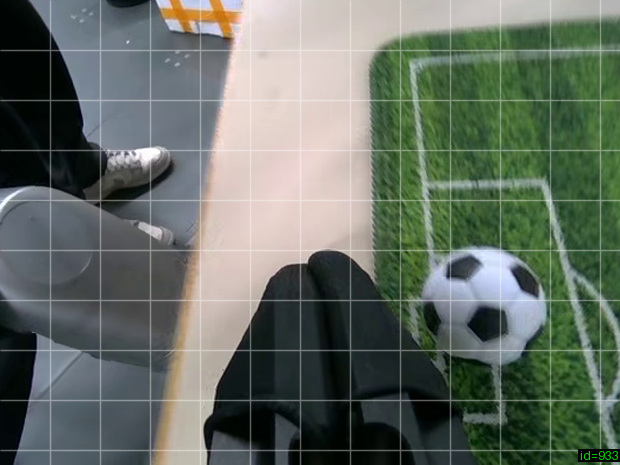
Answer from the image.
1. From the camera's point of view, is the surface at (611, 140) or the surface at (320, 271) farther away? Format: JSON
{"result": "surface at (611, 140)"}
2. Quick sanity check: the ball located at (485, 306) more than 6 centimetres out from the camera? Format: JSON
{"result": true}
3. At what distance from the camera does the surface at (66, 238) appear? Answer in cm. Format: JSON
{"result_cm": 28.4}
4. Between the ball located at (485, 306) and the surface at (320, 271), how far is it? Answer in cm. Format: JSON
{"result_cm": 3.3}
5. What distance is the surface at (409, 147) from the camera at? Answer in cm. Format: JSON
{"result_cm": 13.2}
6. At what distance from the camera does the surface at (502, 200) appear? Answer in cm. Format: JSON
{"result_cm": 12.0}
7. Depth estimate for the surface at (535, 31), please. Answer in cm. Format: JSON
{"result_cm": 14.8}
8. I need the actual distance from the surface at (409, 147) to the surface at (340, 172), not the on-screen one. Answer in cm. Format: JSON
{"result_cm": 2.1}
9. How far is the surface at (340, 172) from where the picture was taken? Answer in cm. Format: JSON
{"result_cm": 13.1}
